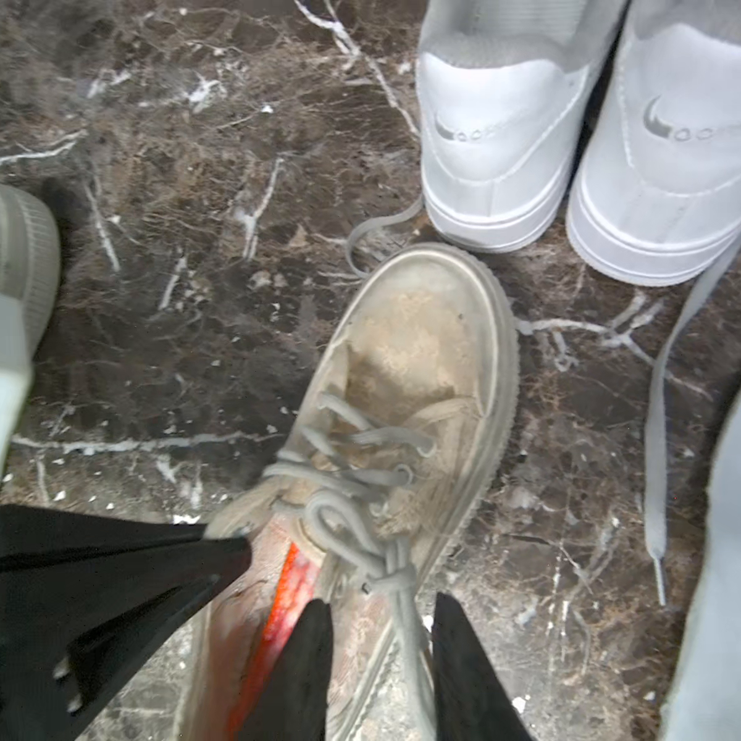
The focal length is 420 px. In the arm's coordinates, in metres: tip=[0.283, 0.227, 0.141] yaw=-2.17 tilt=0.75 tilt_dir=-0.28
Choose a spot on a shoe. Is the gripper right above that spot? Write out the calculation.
Shoe: pixel (354, 513)
Where the gripper would land: (414, 580)
Error right in the image ≈ -0.022 m
Error up in the image ≈ 0.019 m
Image right, in the arm's axes = (cos(yaw), sin(yaw)) = (cos(-2.17), sin(-2.17)) = (-0.564, -0.826)
Image up, in the arm's axes = (-sin(yaw), cos(yaw)) = (0.826, -0.564)
Move = error right × image right + error up × image up = -0.022 × (-0.564, -0.826) + 0.019 × (0.826, -0.564) = (0.028, 0.007) m
New position = tip + move = (0.283, 0.227) + (0.028, 0.007) = (0.311, 0.234) m
Length of the move = √(0.028² + 0.007²) = 0.029 m
Lined up (within 0.02 m)? 0.029 ≥ 0.02, so no
